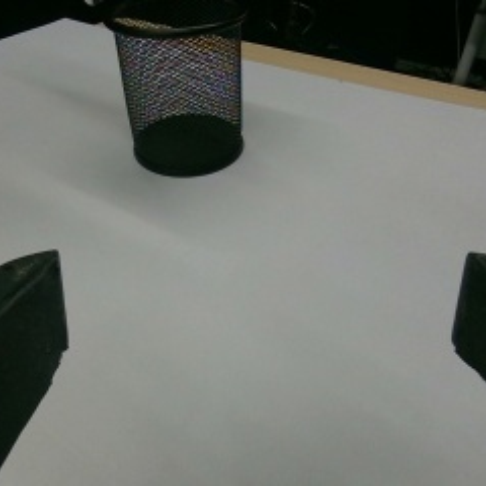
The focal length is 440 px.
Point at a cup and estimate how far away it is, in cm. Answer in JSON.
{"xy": [183, 86], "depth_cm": 26.5}
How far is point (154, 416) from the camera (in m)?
0.182
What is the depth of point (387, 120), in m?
0.357
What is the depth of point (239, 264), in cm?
24.4
